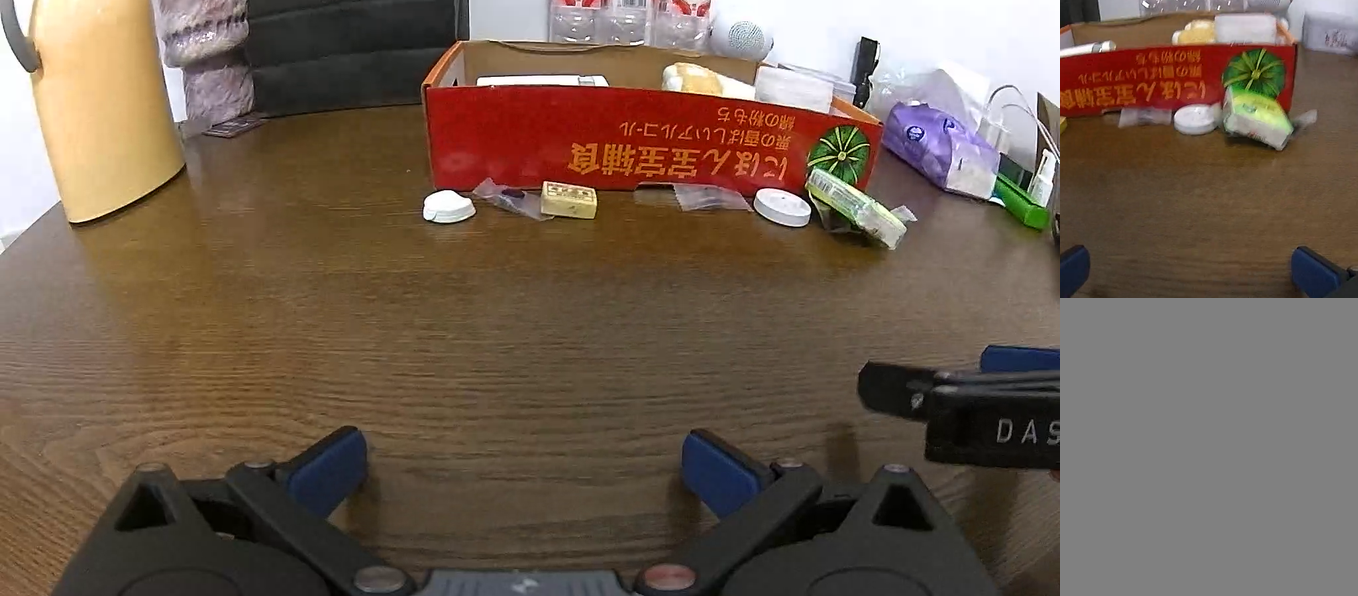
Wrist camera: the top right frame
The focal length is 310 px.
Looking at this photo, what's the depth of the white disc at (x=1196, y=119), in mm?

273 mm.

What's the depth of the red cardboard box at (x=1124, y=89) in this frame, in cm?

29.0 cm.

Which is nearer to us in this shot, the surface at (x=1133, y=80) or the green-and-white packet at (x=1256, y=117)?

The green-and-white packet at (x=1256, y=117).

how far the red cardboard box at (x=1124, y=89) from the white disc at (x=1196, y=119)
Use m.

0.079 m.

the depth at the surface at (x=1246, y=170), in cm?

22.6 cm.

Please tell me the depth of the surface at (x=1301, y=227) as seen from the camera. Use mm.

178 mm.

